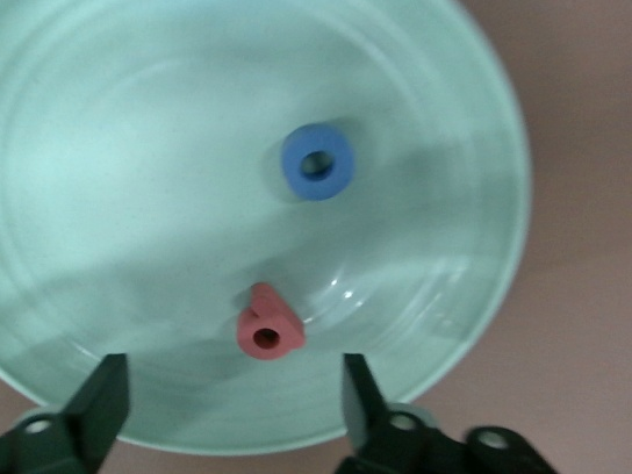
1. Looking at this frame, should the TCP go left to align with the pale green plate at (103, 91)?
yes
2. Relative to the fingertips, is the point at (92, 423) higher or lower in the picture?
lower
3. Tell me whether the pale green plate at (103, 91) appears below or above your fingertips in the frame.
above
